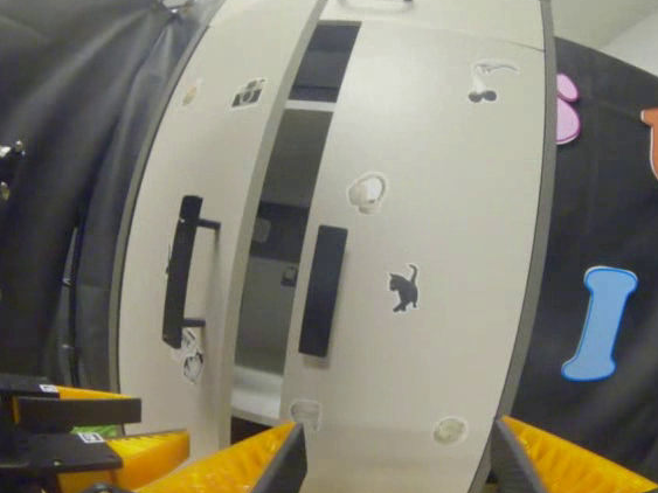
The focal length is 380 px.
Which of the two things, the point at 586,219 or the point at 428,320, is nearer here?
the point at 428,320

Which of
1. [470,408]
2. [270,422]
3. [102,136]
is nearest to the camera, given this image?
[470,408]

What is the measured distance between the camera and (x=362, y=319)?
358mm

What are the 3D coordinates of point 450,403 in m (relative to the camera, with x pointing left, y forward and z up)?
(-0.123, 0.343, -0.187)

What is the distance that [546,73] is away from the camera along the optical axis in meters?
0.369

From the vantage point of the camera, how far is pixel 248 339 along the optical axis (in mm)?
729

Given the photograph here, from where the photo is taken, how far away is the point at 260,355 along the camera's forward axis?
73.3 centimetres

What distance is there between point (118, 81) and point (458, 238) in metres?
0.782

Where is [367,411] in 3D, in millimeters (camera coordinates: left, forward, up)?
(-35, 349, -193)

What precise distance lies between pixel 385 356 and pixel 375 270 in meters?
0.099

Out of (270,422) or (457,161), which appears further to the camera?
(270,422)

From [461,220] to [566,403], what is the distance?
2.131ft

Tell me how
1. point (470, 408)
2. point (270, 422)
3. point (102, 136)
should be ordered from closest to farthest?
point (470, 408) → point (270, 422) → point (102, 136)

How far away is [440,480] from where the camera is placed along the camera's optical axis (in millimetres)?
335

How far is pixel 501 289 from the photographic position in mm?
347

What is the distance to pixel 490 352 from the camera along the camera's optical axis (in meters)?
0.344

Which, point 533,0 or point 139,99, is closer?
point 533,0

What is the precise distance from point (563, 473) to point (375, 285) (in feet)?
0.936

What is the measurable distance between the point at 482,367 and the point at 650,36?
1982mm

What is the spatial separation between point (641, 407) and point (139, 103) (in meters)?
1.407

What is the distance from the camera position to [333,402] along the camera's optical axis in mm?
351

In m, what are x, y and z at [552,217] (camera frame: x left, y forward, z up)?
(-0.463, 0.680, 0.076)

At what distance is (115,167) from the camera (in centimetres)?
66.9
